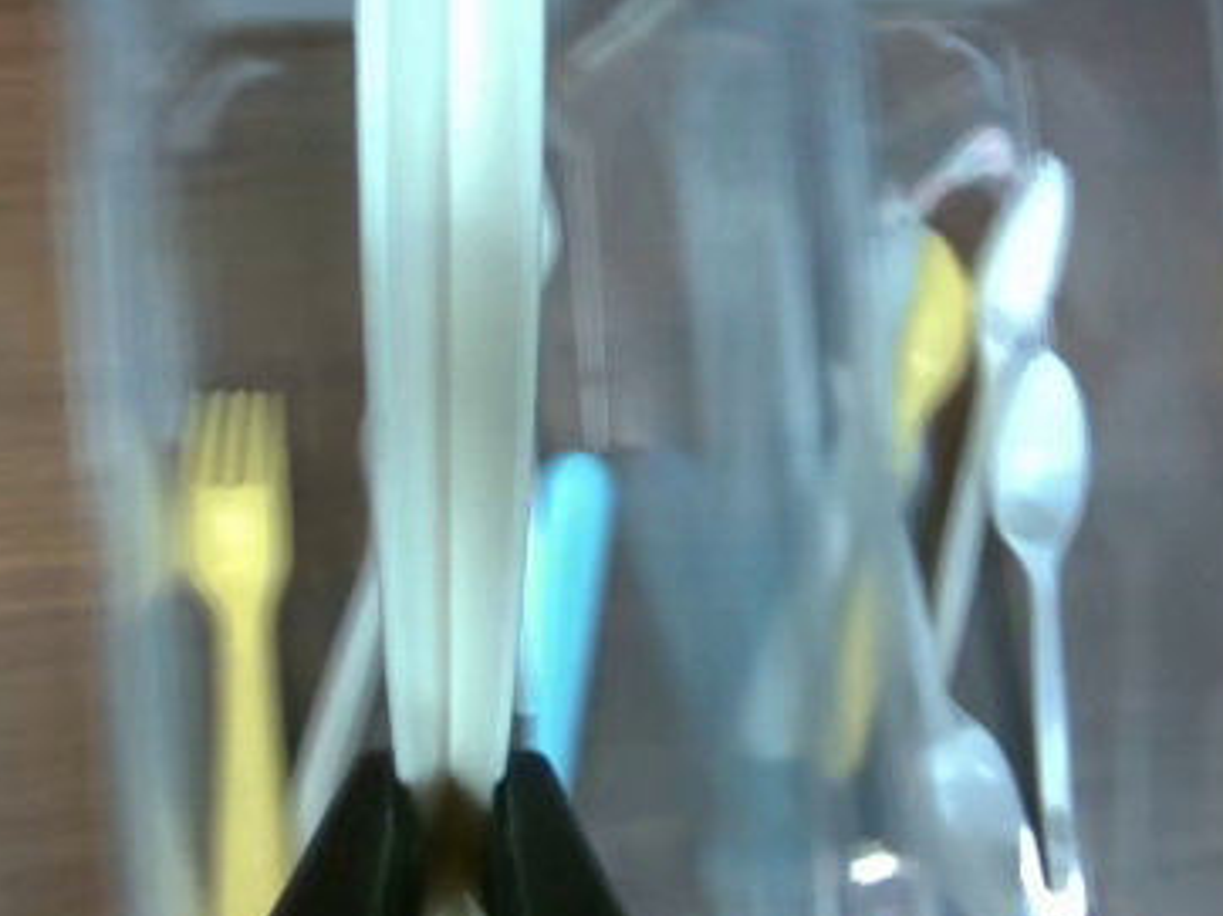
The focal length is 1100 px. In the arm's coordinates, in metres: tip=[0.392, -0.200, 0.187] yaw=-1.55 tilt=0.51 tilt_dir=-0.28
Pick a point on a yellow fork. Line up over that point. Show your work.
Yellow fork: pixel (238, 535)
Where the gripper would land: (332, 563)
Gap right in the image ~ -0.025 m
Gap up in the image ~ 0.008 m
Image right, in the arm's axes = (cos(yaw), sin(yaw)) = (cos(-1.55), sin(-1.55)) = (0.021, -1.000)
Image up, in the arm's axes = (-sin(yaw), cos(yaw)) = (1.000, 0.021)
Move = gap right * image right + gap up * image up = -0.025 * (0.021, -1.000) + 0.008 * (1.000, 0.021) = (0.007, 0.025) m
New position = tip + move = (0.392, -0.200) + (0.007, 0.025) = (0.399, -0.175) m
Length of the move = sqrt(0.007**2 + 0.025**2) = 0.026 m
Lined up before moving (within 0.02 m)? 0.026 >= 0.02, so no
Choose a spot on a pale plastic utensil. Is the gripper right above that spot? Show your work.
Pale plastic utensil: pixel (1025, 248)
Where the gripper would land: (332, 563)
Gap right in the image ~ 0.206 m
Gap up in the image ~ 0.094 m
Image right, in the arm's axes = (cos(yaw), sin(yaw)) = (cos(-1.55), sin(-1.55)) = (0.021, -1.000)
Image up, in the arm's axes = (-sin(yaw), cos(yaw)) = (1.000, 0.021)
Move = gap right * image right + gap up * image up = 0.206 * (0.021, -1.000) + 0.094 * (1.000, 0.021) = (0.098, -0.204) m
New position = tip + move = (0.392, -0.200) + (0.098, -0.204) = (0.490, -0.404) m
Length of the move = sqrt(0.098**2 + (-0.204)**2) = 0.226 m
Lined up (within 0.02 m)? 0.226 >= 0.02, so no
